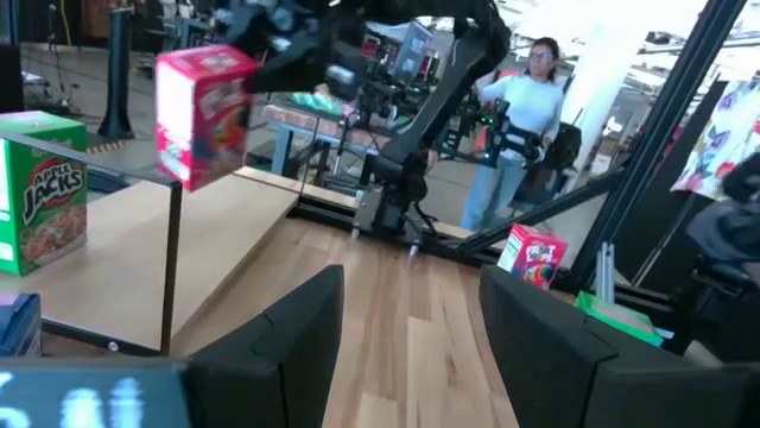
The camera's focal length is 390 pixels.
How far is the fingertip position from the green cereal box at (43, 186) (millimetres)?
I'd put it at 353 millimetres.
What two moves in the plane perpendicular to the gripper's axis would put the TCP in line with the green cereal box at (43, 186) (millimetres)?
Move the gripper 288 millimetres left and 27 millimetres down.
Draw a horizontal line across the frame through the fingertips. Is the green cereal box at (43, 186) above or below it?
In the frame, the green cereal box at (43, 186) is above the fingertips.
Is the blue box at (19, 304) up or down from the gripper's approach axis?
For pointing at the blue box at (19, 304), the required vertical shift in gripper coordinates is down.
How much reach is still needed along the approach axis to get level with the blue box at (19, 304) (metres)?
The blue box at (19, 304): 0.072 metres.
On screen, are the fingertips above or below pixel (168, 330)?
In the picture, the fingertips are above pixel (168, 330).
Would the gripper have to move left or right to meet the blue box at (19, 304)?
It's left for the blue box at (19, 304).
